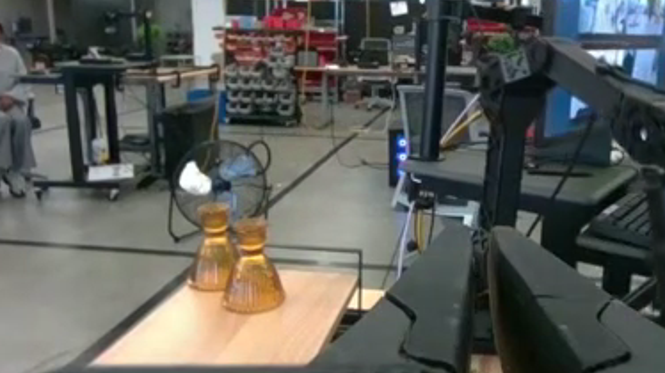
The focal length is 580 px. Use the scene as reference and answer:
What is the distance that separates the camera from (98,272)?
2576 mm

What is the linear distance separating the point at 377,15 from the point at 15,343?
10.309 ft

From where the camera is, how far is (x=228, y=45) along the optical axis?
4.37 m

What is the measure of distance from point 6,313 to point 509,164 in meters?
2.20

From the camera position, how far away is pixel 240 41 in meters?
4.36

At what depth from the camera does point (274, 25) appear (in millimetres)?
4365

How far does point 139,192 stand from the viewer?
334.2cm

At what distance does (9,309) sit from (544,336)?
2.60 metres

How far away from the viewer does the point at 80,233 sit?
291.2 centimetres

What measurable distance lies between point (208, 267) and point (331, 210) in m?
2.37

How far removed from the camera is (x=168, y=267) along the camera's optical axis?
8.415ft

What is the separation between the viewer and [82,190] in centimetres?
341.0

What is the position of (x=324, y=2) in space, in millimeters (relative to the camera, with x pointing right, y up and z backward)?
(-52, 1396, -4357)

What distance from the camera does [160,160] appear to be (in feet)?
11.58

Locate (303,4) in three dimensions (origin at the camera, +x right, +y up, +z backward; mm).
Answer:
(-211, 1380, -4372)

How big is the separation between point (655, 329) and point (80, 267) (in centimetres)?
278.2

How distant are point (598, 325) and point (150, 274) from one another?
2.60 metres

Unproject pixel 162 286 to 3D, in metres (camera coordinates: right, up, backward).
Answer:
(-0.650, -0.390, -2.434)
